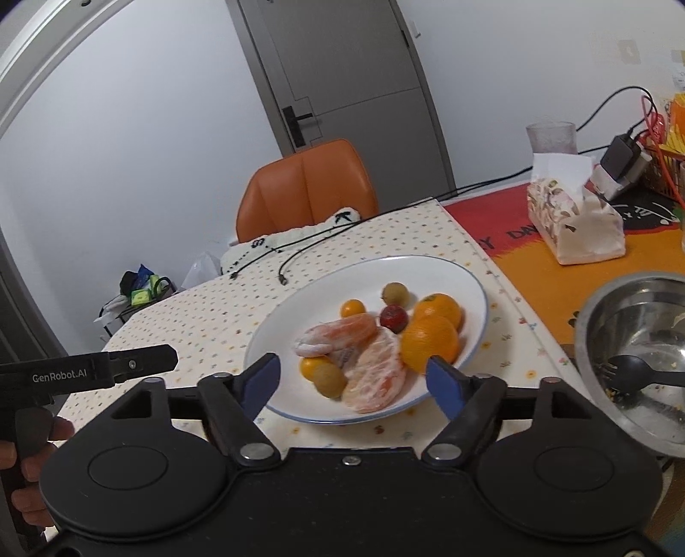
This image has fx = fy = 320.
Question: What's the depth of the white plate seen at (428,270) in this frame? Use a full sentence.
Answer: From the viewpoint of this photo, the white plate seen at (428,270) is 12 in away.

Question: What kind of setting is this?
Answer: A room with a table.

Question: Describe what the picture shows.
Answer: A black gripper with blue pads is in front of a white plate of fruit on a patterned tablecloth, with a metal bowl and a tissue pack to the right and an orange-brown chair and a grey door behind.

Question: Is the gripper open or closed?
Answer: It is open.

